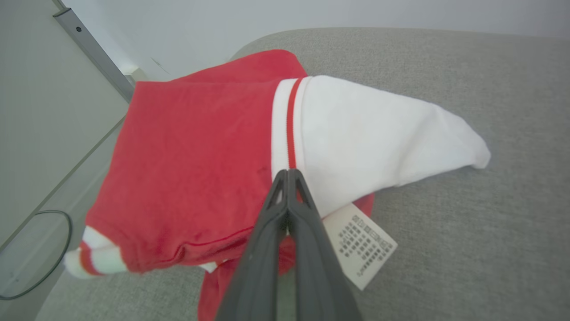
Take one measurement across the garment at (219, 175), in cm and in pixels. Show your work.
Real size: about 17.3 cm
Edge pixels: (65, 262), (375, 89)
Apparent size = sqrt((375 - 65)^2 + (262 - 89)^2) = 355 px
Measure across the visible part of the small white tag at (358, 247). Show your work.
Real size: about 3.2 cm
Edge pixels: (326, 217), (380, 267)
Apparent size = sqrt((380 - 326)^2 + (267 - 217)^2) = 74 px
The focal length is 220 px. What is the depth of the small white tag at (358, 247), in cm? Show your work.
Distance from the camera = focal length * real size / apparent size = 220 * 3.2 / 74 = 9.5 cm
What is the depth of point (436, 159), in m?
0.117
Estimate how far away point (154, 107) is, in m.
0.151
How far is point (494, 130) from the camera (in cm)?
13.8
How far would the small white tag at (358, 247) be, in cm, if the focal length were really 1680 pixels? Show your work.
Distance from the camera = focal length * real size / apparent size = 1680 * 3.2 / 74 = 72.6 cm
